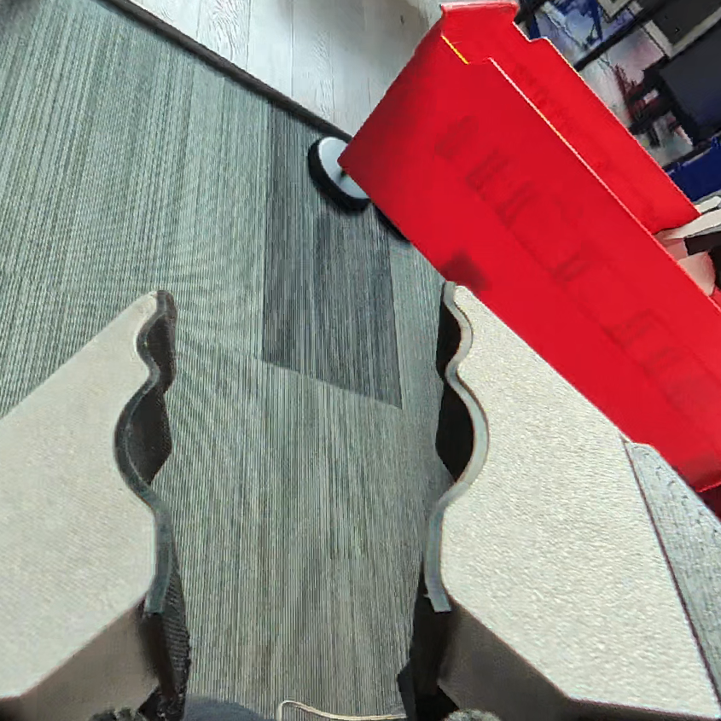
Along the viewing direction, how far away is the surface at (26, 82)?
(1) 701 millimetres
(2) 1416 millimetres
2
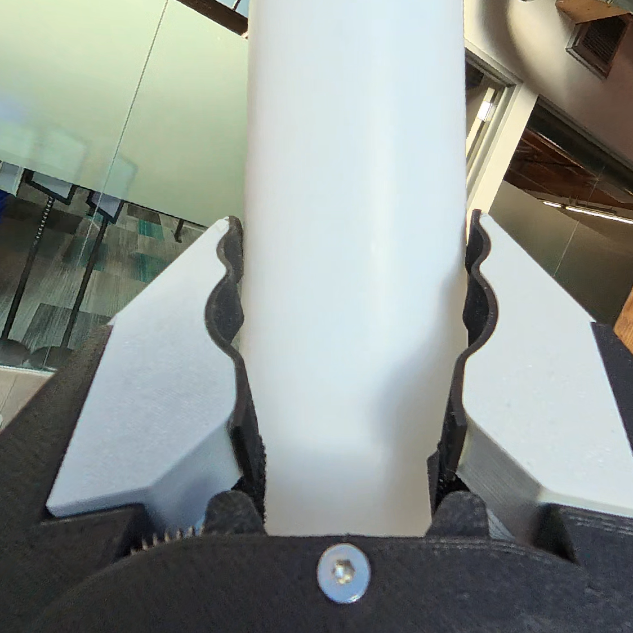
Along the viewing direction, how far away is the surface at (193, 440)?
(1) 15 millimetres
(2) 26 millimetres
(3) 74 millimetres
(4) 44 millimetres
3
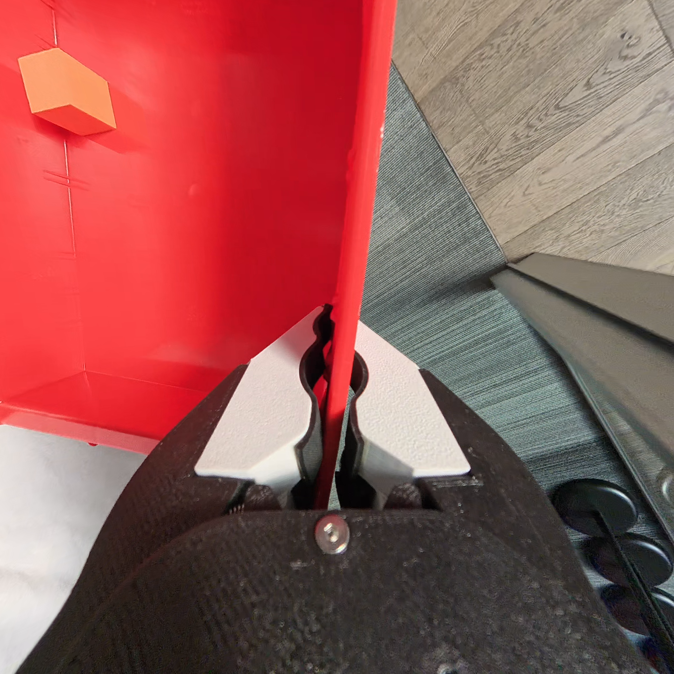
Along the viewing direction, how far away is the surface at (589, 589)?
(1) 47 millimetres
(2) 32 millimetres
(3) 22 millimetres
1
